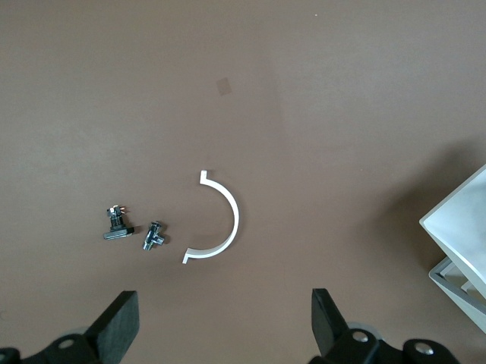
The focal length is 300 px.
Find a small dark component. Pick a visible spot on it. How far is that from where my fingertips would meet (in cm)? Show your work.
Where the fingertips would meet: pixel (226, 296), depth ≈ 16.4 cm
Small dark component: pixel (118, 230), depth ≈ 58.9 cm
Ahead = object depth - fingertip depth = 58.9 - 16.4 = 42.5 cm
Right of the fingertips ≈ -24.4 cm
Down from the fingertips ≈ 3.0 cm
Total distance = √(ahead² + right² + down²) = √(42.5² + (-24.4)² + 3.0²) = 49.1 cm
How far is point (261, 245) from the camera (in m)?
0.606
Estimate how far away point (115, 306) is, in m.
0.131
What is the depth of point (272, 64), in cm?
55.6
